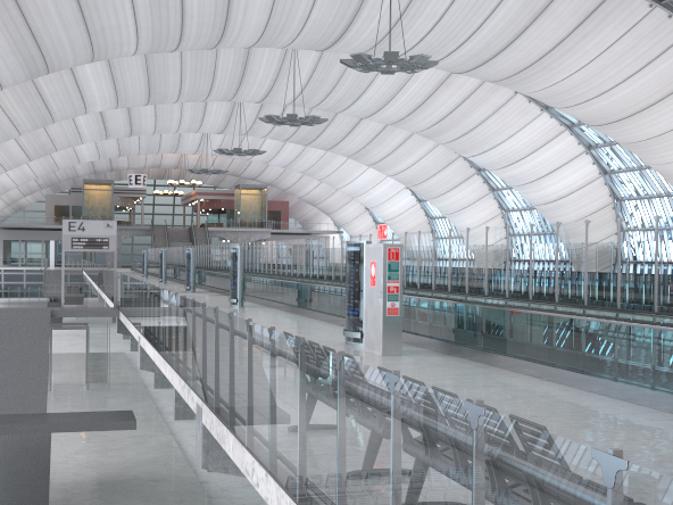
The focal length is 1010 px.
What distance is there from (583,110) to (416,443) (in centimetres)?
5095

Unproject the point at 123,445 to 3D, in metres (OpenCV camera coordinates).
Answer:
(-7.32, 6.63, 34.98)

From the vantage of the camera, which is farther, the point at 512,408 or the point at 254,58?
the point at 254,58

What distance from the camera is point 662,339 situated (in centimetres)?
1073

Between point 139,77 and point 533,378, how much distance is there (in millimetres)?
50909

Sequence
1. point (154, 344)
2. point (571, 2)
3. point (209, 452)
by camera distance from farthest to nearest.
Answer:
point (571, 2) > point (154, 344) > point (209, 452)

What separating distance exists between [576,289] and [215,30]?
33073mm

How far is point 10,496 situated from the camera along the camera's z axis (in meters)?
25.1

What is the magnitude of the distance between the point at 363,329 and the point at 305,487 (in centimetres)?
1155

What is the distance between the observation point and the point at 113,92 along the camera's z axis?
6175cm

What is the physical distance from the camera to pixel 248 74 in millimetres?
62381

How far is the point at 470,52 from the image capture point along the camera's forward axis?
48934mm

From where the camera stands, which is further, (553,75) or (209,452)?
(553,75)

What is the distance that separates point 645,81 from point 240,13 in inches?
780

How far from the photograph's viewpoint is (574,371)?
1252 cm

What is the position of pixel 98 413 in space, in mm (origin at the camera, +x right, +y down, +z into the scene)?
(-5476, 3708, 23444)

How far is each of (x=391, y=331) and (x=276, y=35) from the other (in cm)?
3343

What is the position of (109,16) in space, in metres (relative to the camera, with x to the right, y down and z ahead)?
(-9.41, -9.80, 42.44)

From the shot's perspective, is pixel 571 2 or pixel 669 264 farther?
pixel 571 2

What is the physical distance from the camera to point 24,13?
133 ft

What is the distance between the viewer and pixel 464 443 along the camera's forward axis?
12.3 feet

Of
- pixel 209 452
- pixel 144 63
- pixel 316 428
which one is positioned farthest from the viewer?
pixel 144 63

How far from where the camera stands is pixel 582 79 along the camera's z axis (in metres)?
49.6
